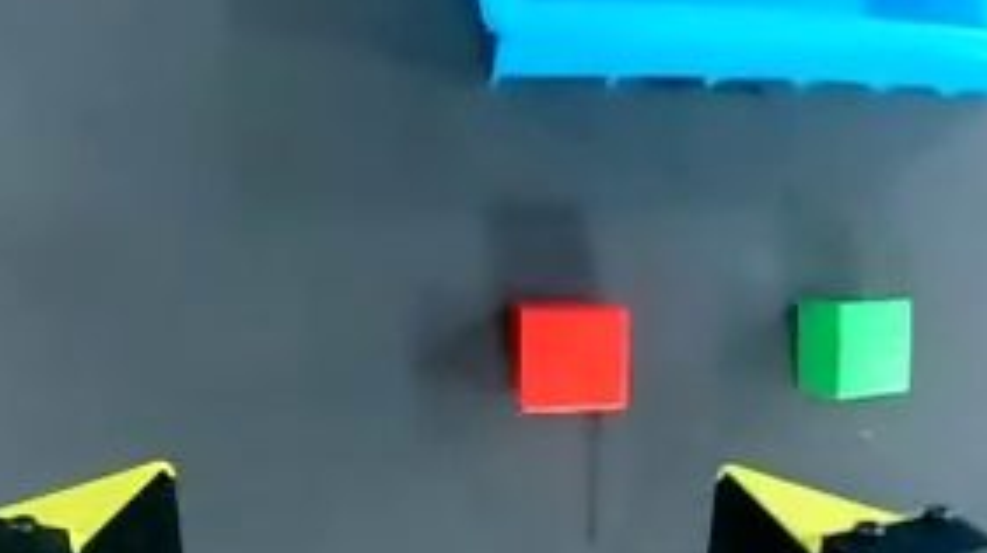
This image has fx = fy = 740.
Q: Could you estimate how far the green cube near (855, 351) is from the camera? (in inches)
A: 7.8 inches.
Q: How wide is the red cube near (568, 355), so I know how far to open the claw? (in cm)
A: 3.4 centimetres.
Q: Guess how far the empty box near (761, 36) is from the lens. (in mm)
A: 172 millimetres.
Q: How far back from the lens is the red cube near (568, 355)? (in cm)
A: 19.8 centimetres.
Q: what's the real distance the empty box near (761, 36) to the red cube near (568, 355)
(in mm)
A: 100 millimetres.
